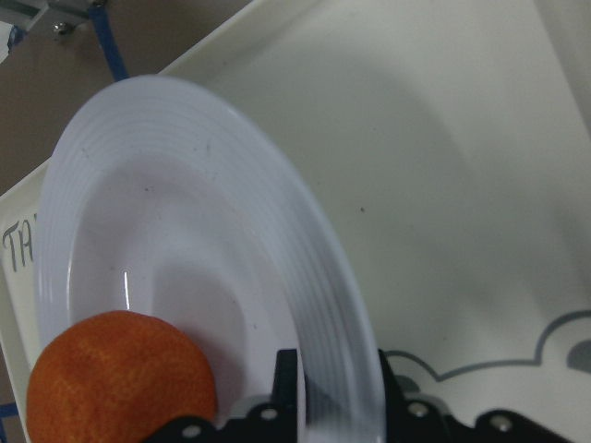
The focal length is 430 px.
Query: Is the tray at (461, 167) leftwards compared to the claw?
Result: nope
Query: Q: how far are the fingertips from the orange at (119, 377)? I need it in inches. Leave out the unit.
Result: 3.1
